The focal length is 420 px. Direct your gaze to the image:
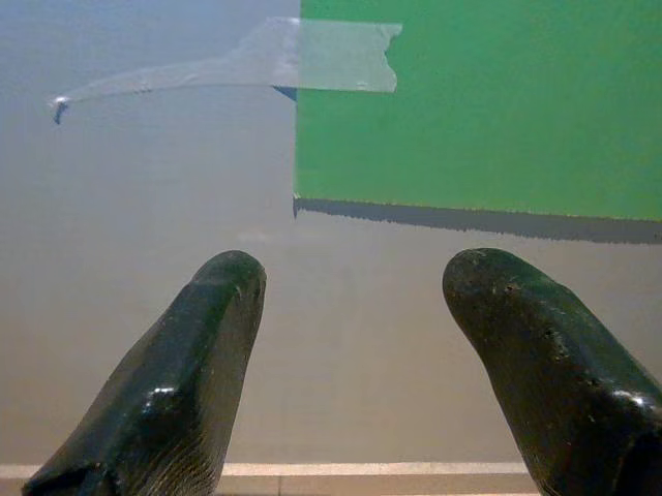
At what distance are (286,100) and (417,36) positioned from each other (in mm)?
100

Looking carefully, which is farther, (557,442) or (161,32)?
(161,32)

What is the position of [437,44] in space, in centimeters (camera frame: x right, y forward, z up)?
(7.1, 28.0, 13.3)

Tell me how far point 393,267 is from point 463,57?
0.196 meters

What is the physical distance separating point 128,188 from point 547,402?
1.161 ft

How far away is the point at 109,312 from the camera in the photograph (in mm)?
440

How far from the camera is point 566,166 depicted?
0.339m

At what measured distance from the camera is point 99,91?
0.298m

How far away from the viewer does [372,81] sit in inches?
11.61

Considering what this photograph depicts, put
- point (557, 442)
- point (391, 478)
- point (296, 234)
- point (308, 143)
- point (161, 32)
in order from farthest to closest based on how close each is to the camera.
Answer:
1. point (391, 478)
2. point (296, 234)
3. point (308, 143)
4. point (161, 32)
5. point (557, 442)

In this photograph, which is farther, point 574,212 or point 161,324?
point 574,212

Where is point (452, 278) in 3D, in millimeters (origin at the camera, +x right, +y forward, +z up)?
(29, 98, -8)

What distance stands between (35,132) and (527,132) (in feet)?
1.228

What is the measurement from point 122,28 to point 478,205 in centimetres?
29.8

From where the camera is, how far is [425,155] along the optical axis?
330 millimetres

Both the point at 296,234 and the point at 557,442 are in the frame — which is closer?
the point at 557,442

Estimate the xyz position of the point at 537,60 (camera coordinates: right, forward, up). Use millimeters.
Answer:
(142, 287, 126)

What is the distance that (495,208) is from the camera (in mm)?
363

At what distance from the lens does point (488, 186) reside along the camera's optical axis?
1.147 ft

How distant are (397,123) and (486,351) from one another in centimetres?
25.3

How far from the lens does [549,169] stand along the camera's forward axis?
1.116ft

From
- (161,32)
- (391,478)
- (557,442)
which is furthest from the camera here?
(391,478)

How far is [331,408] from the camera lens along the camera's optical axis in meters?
0.567
